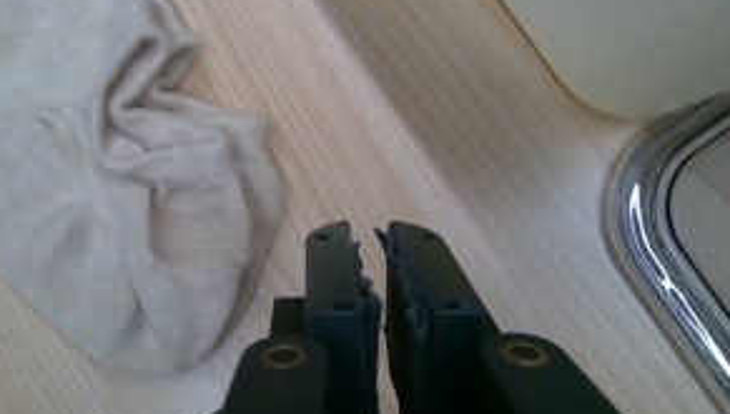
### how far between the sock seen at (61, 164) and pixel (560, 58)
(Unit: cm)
14.6

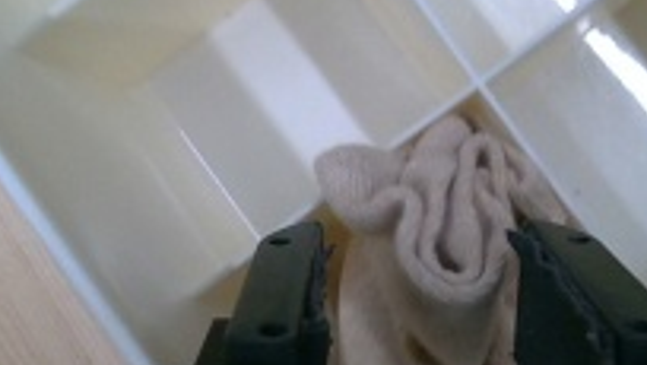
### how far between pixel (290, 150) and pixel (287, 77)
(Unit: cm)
1.8

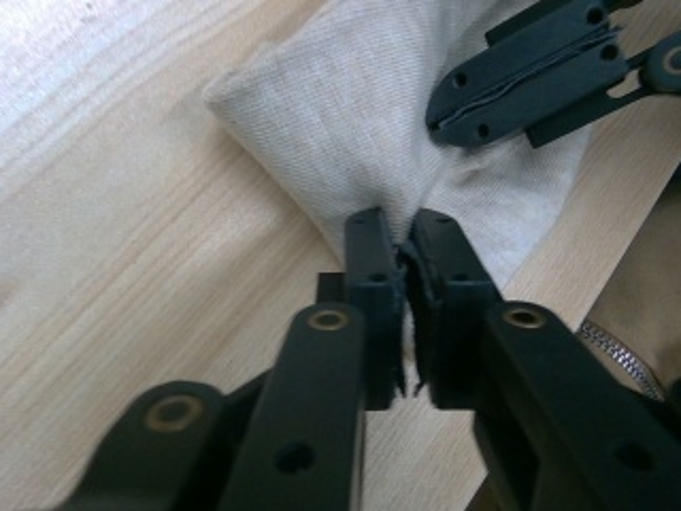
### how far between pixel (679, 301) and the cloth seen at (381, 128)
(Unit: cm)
17.1

